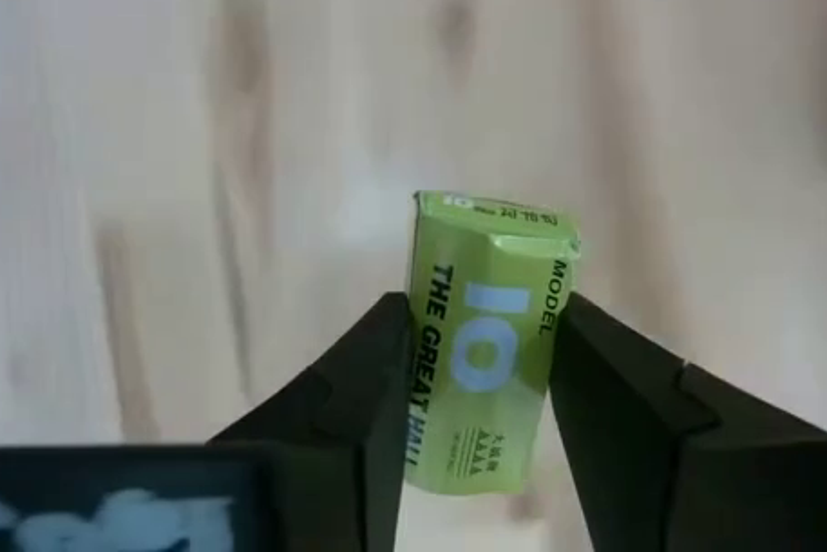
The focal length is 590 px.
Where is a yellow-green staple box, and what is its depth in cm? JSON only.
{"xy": [498, 247], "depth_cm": 8.5}
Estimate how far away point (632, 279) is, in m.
0.177
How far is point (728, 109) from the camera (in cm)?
17.3
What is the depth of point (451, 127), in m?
0.179
